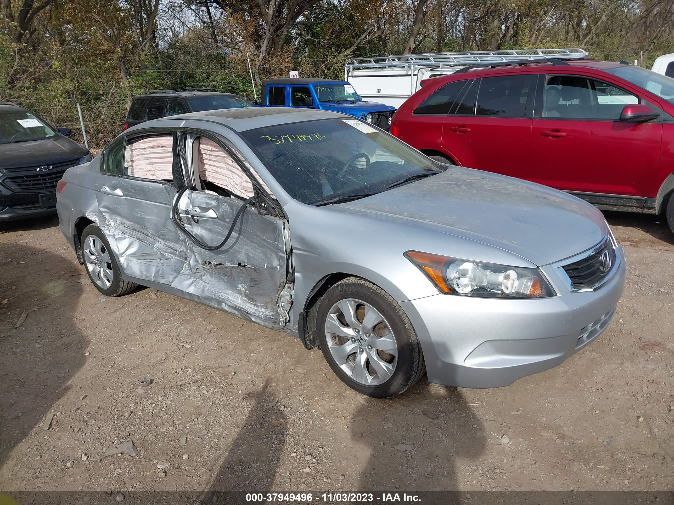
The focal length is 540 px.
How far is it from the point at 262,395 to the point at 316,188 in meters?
1.35

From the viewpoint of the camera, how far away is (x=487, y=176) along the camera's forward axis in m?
4.14

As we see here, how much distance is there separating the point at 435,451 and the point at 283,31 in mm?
21428

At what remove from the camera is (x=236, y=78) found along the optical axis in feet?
65.8

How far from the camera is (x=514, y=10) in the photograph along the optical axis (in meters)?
26.0

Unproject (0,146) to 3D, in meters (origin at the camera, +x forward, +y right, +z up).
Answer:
(7.77, -4.83, 1.52)

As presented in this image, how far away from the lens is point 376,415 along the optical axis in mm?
3092

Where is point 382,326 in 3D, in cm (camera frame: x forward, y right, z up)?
(302, 26, -41)

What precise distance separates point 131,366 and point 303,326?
54.7 inches

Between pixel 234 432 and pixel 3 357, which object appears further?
pixel 3 357

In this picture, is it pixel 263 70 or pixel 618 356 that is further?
pixel 263 70

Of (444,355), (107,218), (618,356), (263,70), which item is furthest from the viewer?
(263,70)

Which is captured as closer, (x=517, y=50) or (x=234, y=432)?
(x=234, y=432)

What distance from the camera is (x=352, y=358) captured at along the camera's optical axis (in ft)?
10.6

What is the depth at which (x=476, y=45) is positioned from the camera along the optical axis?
29281 mm

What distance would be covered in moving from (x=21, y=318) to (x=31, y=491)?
8.02ft

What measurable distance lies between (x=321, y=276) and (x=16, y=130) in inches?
289

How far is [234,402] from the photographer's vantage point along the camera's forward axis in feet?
10.9

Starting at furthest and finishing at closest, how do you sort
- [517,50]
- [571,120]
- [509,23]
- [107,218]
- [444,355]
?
1. [509,23]
2. [517,50]
3. [571,120]
4. [107,218]
5. [444,355]

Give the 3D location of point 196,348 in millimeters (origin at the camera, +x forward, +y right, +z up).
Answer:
(4012, -1042, -712)

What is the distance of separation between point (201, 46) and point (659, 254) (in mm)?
19772

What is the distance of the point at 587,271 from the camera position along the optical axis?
9.70ft

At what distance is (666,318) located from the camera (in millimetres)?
3941
